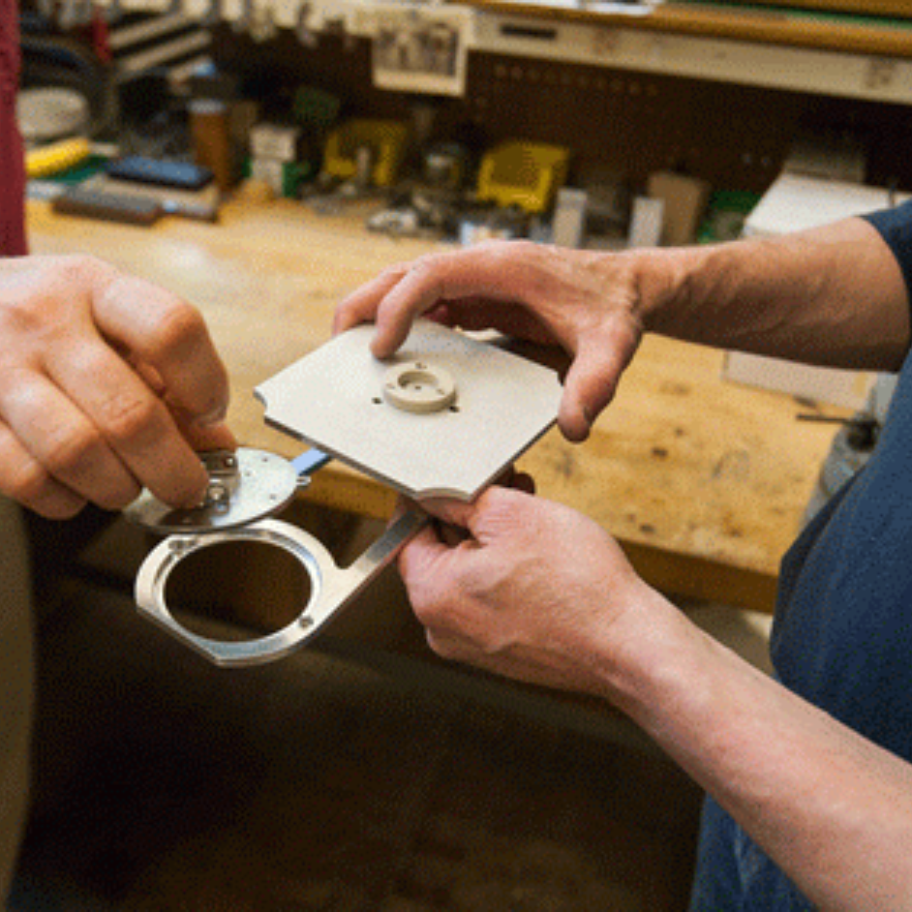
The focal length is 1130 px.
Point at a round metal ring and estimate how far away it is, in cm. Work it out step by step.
Location: (251, 646)
Edge pixels: (137, 591), (326, 585)
Span in pixels = sqrt((326 - 137)**2 + (591 - 585)**2) = 189 px
Physical span ~ 9.5 cm
Depth = focal length * physical span / span in pixels = 1130 * 9.5 / 189 = 56.8 cm
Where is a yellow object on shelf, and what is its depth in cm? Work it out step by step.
Location: (521, 175)
Edge pixels: (477, 184), (567, 161)
Span in pixels = sqrt((567 - 477)**2 + (184 - 161)**2) = 93 px
Physical span ~ 9.7 cm
Depth = focal length * physical span / span in pixels = 1130 * 9.7 / 93 = 117.9 cm
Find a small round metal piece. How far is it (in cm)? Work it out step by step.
Location: (225, 495)
Edge pixels: (132, 521), (294, 471)
Span in pixels = sqrt((294 - 132)**2 + (521 - 471)**2) = 170 px
Physical span ~ 8.8 cm
Depth = focal length * physical span / span in pixels = 1130 * 8.8 / 170 = 58.5 cm
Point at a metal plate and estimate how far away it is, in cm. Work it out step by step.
Location: (405, 437)
Edge pixels: (259, 399), (556, 416)
Span in pixels = sqrt((556 - 259)**2 + (416 - 399)**2) = 297 px
Physical span ~ 15.3 cm
Depth = focal length * physical span / span in pixels = 1130 * 15.3 / 297 = 58.2 cm
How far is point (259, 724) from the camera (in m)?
1.274
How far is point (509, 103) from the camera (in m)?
1.229
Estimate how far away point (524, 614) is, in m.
0.518
